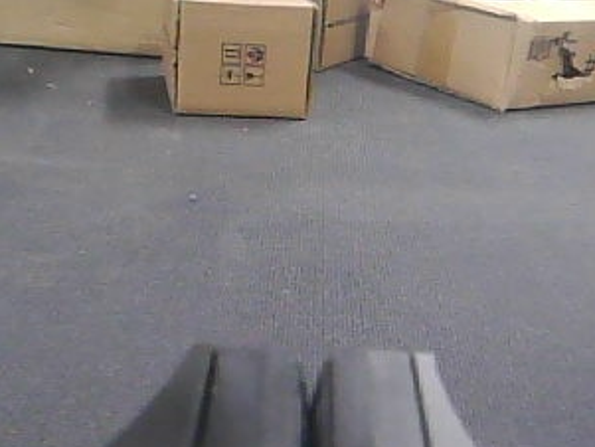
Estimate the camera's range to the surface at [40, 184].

~24.2 in

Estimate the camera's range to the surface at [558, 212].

~25.9 in

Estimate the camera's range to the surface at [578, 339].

~18.9 in

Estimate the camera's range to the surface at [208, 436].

~3.9 in

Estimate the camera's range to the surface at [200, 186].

~25.2 in

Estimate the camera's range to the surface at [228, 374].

~4.3 in

